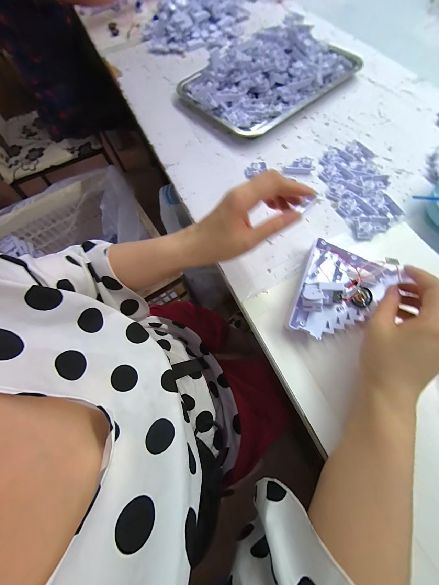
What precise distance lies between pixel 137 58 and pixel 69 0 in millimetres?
337

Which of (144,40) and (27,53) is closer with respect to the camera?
(144,40)

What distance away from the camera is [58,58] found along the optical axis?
2.464 ft

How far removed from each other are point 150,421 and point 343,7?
1.136 metres

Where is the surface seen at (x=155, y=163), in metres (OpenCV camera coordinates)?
(-0.434, -0.871, 1.445)

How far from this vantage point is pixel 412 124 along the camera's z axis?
0.409m

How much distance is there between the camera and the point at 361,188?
1.159 ft

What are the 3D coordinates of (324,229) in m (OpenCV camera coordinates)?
(0.167, -0.100, 0.339)

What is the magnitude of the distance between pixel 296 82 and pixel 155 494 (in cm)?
67.9

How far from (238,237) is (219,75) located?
447mm

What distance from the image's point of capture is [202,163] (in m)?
0.413

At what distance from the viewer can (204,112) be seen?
1.451ft

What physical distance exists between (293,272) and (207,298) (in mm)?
721

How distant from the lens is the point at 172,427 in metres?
0.229

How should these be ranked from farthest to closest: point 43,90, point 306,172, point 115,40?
1. point 43,90
2. point 115,40
3. point 306,172

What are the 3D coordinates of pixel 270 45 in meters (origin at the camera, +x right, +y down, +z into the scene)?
(0.102, -0.494, 0.427)

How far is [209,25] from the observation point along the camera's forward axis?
0.589 m

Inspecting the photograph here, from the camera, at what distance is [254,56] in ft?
1.396

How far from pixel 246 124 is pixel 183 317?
1.436 ft

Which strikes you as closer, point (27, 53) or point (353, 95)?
point (353, 95)

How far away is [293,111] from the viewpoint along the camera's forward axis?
41.8 cm

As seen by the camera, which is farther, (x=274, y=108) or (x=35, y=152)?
(x=35, y=152)

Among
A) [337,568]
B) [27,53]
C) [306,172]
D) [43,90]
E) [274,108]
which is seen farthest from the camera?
[43,90]
